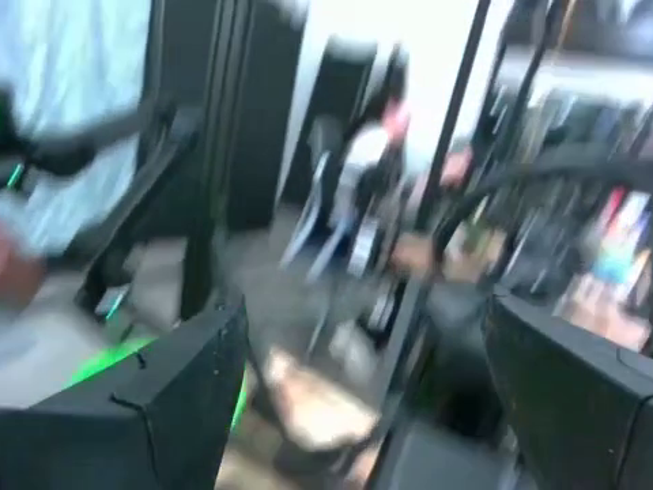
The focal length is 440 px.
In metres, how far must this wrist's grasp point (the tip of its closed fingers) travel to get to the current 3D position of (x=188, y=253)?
0.483

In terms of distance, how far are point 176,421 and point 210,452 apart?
0.060ft

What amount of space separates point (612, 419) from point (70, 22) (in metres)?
2.597

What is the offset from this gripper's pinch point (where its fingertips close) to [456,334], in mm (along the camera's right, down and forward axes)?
(45, 21, 84)

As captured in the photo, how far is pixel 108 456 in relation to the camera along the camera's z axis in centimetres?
5.1

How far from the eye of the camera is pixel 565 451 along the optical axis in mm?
74

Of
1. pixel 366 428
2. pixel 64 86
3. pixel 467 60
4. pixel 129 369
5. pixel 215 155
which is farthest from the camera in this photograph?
pixel 64 86

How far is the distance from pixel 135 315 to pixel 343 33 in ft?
11.102

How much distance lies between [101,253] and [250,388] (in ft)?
1.186

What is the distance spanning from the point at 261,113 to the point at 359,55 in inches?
40.69

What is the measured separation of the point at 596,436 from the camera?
0.218ft

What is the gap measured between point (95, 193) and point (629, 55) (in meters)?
3.972

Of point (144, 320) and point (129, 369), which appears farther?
point (144, 320)

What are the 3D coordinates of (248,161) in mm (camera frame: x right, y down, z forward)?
(-574, -616, 3248)

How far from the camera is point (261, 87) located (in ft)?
10.182

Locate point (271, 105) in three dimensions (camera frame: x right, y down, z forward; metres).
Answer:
(-0.401, -1.018, 3.212)

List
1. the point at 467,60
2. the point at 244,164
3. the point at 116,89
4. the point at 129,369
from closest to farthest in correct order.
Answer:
the point at 129,369 → the point at 467,60 → the point at 116,89 → the point at 244,164

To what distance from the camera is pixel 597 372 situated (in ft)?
0.215

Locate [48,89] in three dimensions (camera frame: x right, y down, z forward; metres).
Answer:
(-1.308, -0.733, 2.063)

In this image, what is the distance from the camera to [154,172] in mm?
744

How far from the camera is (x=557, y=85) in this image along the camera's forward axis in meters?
3.582

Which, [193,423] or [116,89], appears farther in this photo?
[116,89]

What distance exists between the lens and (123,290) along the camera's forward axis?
2.461 feet

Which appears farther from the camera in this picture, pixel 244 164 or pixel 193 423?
pixel 244 164

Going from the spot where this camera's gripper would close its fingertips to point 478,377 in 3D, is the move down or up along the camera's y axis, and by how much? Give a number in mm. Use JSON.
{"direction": "down", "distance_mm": 39}

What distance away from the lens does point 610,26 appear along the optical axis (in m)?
3.363

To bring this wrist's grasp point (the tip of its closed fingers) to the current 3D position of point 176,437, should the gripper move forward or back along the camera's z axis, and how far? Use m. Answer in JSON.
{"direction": "back", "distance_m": 0.041}
